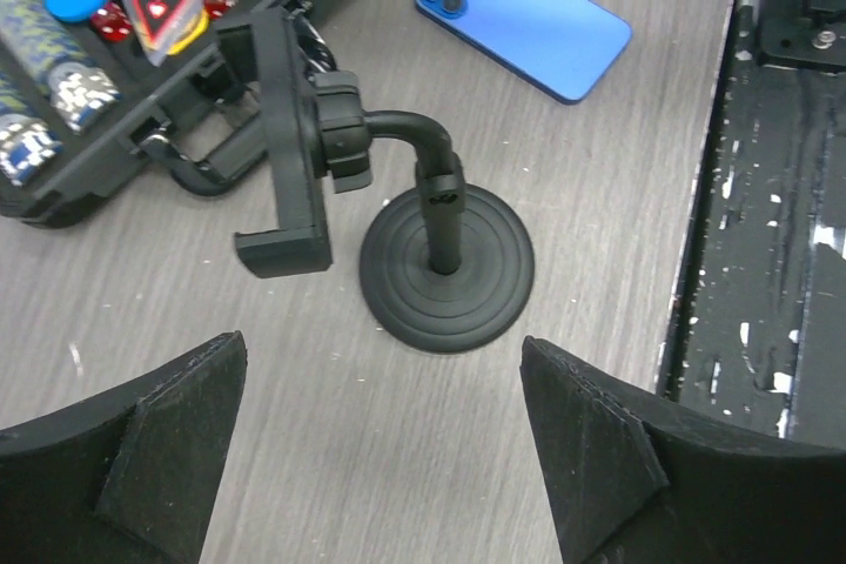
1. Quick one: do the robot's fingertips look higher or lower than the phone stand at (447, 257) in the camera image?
The robot's fingertips are lower in the camera image.
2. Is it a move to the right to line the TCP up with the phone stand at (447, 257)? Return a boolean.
True
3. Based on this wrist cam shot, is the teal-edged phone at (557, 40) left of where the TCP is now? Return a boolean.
False
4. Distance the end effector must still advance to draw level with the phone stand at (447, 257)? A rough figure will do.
11 cm or so.
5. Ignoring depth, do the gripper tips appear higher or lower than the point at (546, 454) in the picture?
The gripper tips are higher in the picture.
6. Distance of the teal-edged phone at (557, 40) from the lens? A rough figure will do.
35 cm, roughly.
